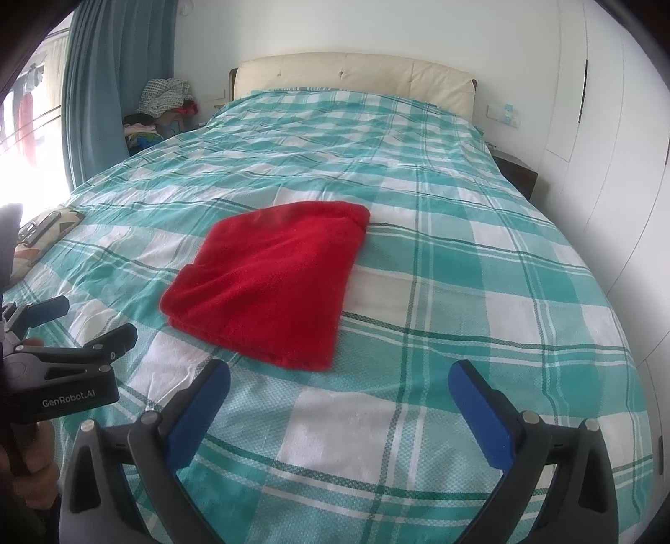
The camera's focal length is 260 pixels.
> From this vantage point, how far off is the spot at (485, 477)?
0.135 m.
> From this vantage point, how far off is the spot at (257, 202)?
0.428 m.
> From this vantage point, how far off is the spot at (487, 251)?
0.344 m.
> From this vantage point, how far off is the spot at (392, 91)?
1.184 m.
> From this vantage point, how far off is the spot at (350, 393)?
0.201 m.
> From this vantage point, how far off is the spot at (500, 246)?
0.351 m.
